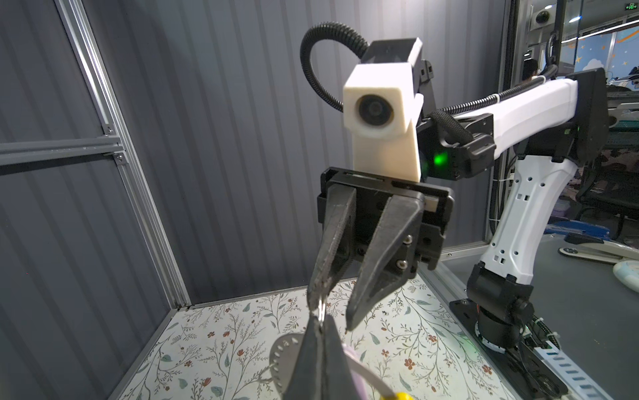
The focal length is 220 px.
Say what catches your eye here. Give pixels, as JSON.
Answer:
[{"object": "pale lilac tag", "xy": [360, 385]}]

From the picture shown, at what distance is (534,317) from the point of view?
0.460 m

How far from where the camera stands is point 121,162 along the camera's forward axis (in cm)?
56.1

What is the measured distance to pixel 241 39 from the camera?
0.529 m

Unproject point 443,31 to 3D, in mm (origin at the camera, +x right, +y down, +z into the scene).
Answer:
(311, -395, 560)

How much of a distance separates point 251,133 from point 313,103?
0.178 metres

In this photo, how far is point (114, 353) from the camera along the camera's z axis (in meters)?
0.488

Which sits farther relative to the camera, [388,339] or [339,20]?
[339,20]

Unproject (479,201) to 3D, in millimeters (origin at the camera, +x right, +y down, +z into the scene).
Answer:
(502, 3, 704)

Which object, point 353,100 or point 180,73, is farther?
point 180,73

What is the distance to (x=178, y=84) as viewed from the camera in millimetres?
547

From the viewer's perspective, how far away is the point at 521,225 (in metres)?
0.365

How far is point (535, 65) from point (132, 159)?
1.044 metres

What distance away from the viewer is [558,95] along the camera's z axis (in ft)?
0.982

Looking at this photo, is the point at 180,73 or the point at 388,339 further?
the point at 180,73

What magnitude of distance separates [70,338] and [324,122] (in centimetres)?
66.4

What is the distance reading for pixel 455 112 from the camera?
10.85 inches

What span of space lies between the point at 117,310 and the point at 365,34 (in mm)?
840
